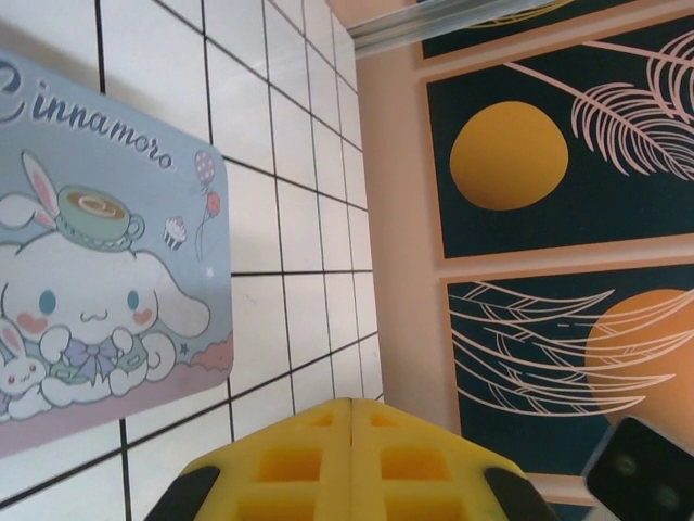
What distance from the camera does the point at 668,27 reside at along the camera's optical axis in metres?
0.609

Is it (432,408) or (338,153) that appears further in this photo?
(432,408)

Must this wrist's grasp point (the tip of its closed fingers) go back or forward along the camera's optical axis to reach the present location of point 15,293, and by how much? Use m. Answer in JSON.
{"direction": "forward", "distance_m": 0.041}

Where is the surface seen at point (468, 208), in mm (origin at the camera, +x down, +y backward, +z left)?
(-89, -711, -206)

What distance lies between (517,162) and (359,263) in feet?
0.993

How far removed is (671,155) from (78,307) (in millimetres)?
741

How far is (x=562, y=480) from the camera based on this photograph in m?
0.650

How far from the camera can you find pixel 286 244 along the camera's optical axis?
17.73 inches

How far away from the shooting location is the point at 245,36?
0.414 meters

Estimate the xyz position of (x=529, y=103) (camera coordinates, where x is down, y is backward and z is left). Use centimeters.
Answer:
(-25.3, -67.8, -29.4)

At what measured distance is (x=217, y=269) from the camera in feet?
0.744

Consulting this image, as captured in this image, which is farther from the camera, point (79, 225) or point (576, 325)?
point (576, 325)

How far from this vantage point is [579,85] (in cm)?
65.1

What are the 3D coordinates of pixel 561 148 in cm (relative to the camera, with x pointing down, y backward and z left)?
(-17.8, -66.0, -33.5)

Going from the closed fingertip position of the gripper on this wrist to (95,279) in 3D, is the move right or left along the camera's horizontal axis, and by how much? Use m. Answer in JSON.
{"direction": "left", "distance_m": 0.095}

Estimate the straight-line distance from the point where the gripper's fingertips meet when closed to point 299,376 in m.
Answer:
0.370

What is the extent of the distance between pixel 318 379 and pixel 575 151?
0.516m

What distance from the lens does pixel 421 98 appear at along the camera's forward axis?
2.437ft

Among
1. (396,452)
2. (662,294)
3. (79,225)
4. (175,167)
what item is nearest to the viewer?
(396,452)

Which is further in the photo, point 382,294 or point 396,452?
point 382,294

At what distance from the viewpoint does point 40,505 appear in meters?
0.204

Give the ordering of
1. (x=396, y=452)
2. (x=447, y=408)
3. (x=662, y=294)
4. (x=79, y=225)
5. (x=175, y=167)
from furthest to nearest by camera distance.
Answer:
(x=447, y=408) → (x=662, y=294) → (x=175, y=167) → (x=79, y=225) → (x=396, y=452)

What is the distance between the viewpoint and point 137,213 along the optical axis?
0.181m

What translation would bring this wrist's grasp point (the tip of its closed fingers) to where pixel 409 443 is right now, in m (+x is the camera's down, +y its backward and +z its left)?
(-0.004, 0.023, -0.009)

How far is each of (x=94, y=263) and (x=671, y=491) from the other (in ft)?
0.799

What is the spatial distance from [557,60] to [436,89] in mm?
190

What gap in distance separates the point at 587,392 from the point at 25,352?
70.9cm
